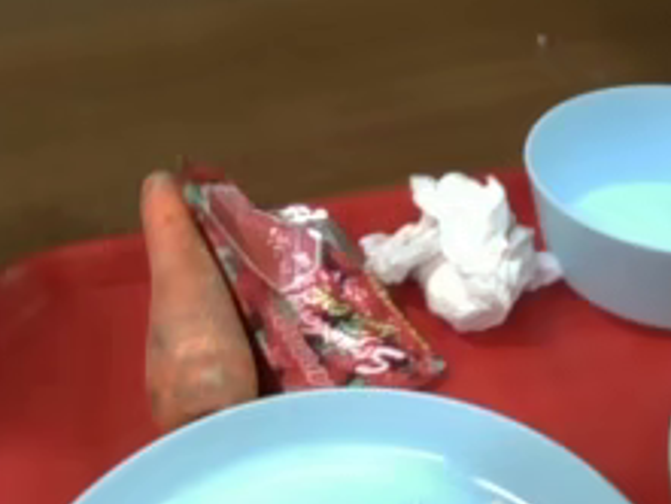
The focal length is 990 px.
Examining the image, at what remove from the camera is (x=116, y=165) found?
1.576ft

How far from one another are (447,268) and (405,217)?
0.06m

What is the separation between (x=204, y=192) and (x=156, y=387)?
0.345 ft

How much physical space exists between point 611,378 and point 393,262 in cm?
8.8

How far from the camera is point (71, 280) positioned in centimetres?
40.0

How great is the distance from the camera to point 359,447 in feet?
1.03

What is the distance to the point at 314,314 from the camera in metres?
0.37

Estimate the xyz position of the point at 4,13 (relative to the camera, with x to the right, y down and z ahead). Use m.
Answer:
(-0.198, -0.144, 0.595)

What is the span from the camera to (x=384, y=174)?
0.46 m

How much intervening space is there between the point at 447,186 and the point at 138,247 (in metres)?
0.13

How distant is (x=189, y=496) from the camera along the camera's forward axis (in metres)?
0.30

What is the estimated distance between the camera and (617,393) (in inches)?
13.34

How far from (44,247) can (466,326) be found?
0.621 feet

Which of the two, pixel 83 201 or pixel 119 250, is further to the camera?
pixel 83 201

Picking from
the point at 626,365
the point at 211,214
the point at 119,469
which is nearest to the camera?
the point at 119,469

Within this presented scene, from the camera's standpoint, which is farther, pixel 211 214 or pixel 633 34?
pixel 633 34

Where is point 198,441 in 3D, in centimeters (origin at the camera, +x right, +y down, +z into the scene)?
(-4.1, 5.7, 31.0)

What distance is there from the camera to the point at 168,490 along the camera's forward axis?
305mm

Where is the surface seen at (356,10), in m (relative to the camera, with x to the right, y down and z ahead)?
(0.014, -0.151, 0.605)

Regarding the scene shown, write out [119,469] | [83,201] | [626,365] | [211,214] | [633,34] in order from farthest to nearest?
[633,34]
[83,201]
[211,214]
[626,365]
[119,469]

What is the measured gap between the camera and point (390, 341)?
35.7cm

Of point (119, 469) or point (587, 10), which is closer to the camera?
point (119, 469)

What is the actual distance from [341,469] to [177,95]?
0.28 m
